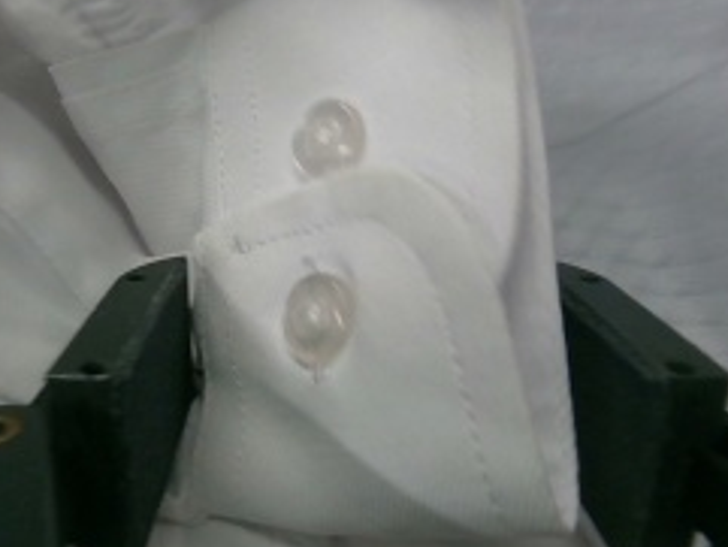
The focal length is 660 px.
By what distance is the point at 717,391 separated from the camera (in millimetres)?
74

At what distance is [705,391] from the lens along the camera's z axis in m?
0.07

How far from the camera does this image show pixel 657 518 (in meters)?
0.08

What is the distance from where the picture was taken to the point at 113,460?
2.73 inches
